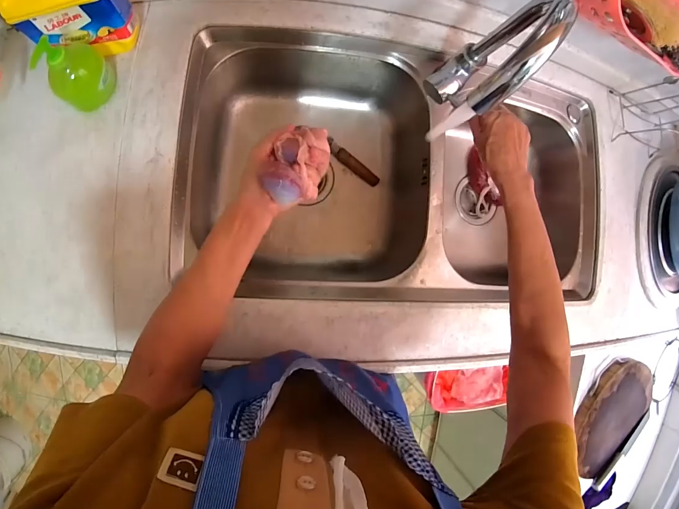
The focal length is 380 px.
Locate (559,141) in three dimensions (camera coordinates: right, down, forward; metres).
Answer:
(0.534, -0.274, 0.764)

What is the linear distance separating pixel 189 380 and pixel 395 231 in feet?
1.606

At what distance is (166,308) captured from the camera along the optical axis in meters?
0.348

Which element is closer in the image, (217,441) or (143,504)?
(143,504)

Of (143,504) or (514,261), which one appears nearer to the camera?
(143,504)

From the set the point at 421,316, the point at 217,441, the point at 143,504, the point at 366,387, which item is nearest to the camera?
the point at 143,504

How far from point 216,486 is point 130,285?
1.209 feet

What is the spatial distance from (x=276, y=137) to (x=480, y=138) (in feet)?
0.809

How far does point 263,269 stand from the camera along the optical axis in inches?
29.06

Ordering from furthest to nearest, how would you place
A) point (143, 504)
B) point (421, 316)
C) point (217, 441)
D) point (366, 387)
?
point (421, 316) → point (366, 387) → point (217, 441) → point (143, 504)

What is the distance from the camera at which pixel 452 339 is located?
0.549 metres

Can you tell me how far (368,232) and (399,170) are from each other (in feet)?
0.433

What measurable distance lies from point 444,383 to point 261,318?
44.1 centimetres

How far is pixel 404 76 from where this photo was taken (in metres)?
0.567

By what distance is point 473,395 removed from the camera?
2.343 ft

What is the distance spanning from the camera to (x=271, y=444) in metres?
0.234

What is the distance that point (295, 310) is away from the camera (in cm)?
50.3

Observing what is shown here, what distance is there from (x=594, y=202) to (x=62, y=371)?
1825 millimetres

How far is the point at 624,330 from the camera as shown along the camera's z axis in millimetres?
634

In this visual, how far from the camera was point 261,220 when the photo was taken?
40.2cm

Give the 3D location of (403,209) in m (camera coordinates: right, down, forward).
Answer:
(0.120, -0.086, 0.698)

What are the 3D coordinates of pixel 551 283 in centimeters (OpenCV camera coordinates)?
(22.3, 2.9, 34.6)

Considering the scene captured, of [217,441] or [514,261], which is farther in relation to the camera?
[514,261]
